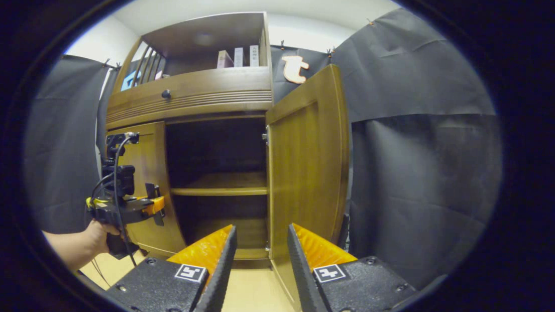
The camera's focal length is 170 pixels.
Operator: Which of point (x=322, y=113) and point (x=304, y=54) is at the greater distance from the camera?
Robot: Point (x=304, y=54)
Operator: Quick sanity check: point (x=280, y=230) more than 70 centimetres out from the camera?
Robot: No
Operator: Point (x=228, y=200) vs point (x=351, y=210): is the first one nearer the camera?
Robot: Yes
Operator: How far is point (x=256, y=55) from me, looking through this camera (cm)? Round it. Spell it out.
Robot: Fifty-eight centimetres
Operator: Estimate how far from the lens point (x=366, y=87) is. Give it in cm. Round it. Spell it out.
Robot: Sixty-seven centimetres
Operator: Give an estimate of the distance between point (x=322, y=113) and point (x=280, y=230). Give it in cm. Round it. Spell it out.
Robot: Twenty-nine centimetres
